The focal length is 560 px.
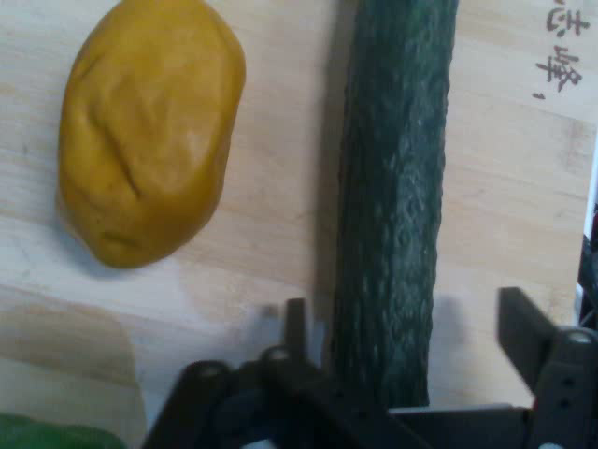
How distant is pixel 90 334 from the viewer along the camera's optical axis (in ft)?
0.666

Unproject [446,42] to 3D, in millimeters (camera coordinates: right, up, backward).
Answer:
(52, 64, -200)

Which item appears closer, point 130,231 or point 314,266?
point 130,231

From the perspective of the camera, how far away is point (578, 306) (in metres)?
0.227

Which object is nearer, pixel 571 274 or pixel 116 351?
pixel 116 351

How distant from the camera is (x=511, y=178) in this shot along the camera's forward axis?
0.232 meters

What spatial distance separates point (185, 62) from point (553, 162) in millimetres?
156

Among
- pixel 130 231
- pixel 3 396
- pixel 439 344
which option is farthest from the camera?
pixel 439 344

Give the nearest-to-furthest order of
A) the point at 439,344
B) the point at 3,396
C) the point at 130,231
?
1. the point at 130,231
2. the point at 3,396
3. the point at 439,344

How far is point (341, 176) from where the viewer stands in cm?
20.6

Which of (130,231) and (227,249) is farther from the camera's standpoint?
(227,249)

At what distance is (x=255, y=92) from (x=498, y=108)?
10.1cm

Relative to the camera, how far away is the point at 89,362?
201mm

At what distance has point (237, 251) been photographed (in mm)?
214

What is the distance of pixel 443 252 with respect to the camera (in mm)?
224

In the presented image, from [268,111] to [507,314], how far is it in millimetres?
117

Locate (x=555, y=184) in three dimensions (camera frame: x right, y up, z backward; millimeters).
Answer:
(105, 16, -234)

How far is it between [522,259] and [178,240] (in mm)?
137

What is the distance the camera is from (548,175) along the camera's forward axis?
234 millimetres

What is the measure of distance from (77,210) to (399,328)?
0.346 feet

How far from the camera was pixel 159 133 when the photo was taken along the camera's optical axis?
0.161 m

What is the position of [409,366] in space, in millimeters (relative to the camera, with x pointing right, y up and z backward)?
(35, -46, -181)

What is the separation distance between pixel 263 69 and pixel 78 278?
0.347 ft
